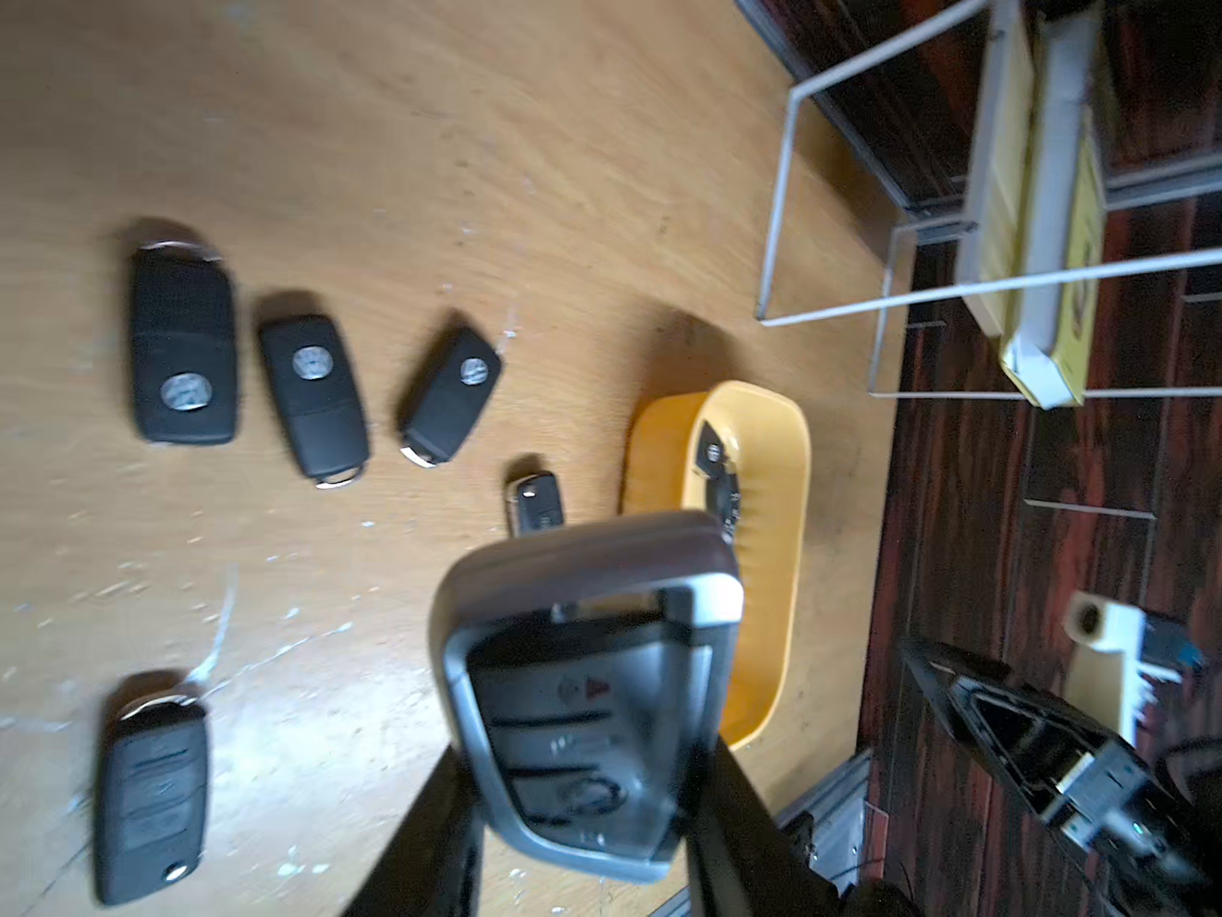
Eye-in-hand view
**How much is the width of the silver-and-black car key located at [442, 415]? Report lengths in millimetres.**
32

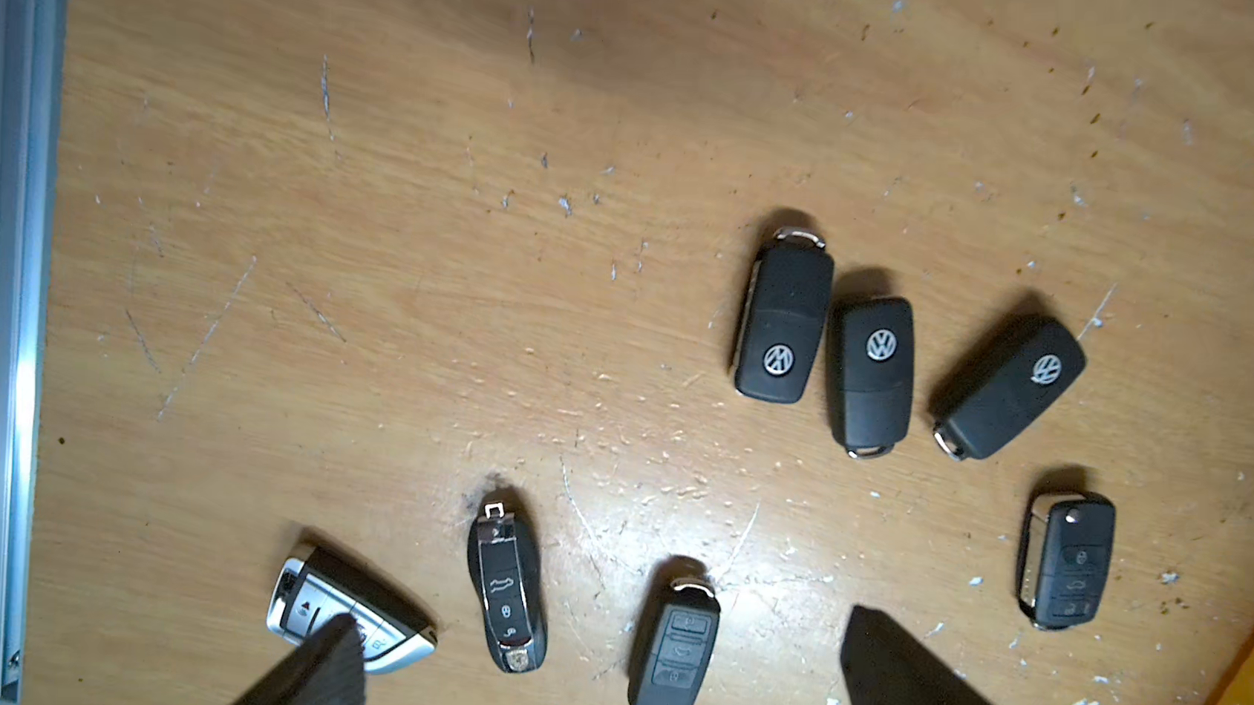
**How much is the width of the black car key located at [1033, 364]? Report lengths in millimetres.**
34

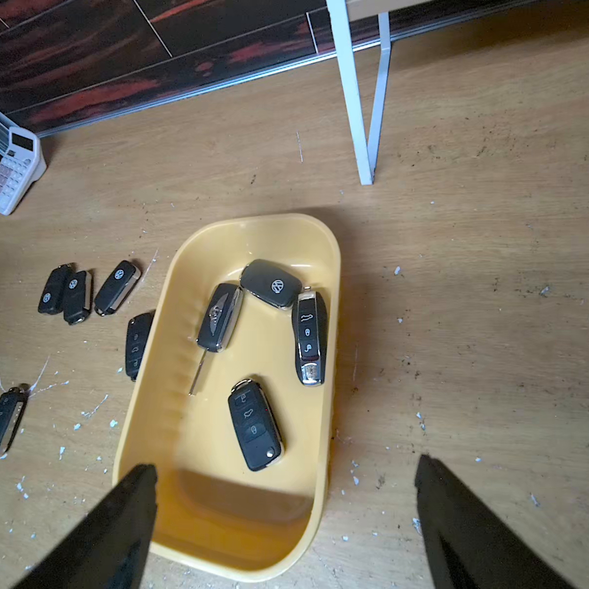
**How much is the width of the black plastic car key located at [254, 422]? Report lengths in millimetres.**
35

